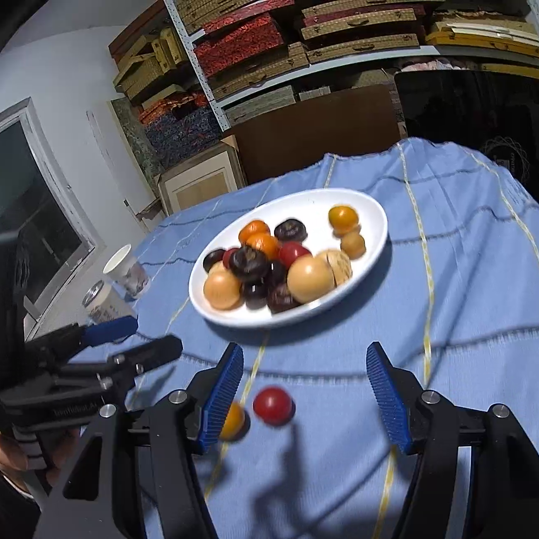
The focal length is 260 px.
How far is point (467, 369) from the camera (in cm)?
15.6
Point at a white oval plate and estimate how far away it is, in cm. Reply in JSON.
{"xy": [309, 206], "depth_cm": 39.0}
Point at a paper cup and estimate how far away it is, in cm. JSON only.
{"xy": [122, 268], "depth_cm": 36.2}
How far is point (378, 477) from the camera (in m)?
0.127
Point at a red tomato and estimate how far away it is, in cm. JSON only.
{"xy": [273, 405], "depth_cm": 17.1}
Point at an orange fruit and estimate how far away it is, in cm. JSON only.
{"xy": [254, 227], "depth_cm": 33.6}
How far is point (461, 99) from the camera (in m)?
0.737
